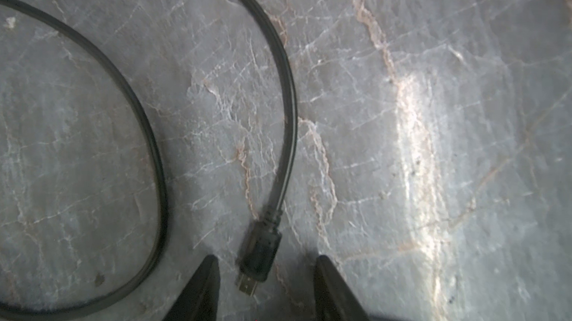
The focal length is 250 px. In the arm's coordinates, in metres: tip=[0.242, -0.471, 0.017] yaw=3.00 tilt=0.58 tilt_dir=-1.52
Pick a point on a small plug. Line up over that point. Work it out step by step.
Small plug: at (260, 251)
Where the gripper would land: (262, 268)
Offset right in the picture: about -0.001 m
Offset up in the picture: about 0.005 m
Picture right, in the arm's axes = (cos(yaw), sin(yaw)) = (cos(3.00), sin(3.00)) = (-0.990, 0.141)
Picture up, in the arm's axes = (-sin(yaw), cos(yaw)) = (-0.141, -0.990)
Move = offset right * picture right + offset up * picture up = -0.001 * (-0.990, 0.141) + 0.005 * (-0.141, -0.990) = (0.000, -0.005) m
Target = tip + move = (0.242, -0.471) + (0.000, -0.005) = (0.242, -0.476) m
Distance to move = sqrt(0.000^2 + (-0.005)^2) = 0.005 m
Lined up before the move (within 0.02 m)? 0.005 < 0.02, so yes
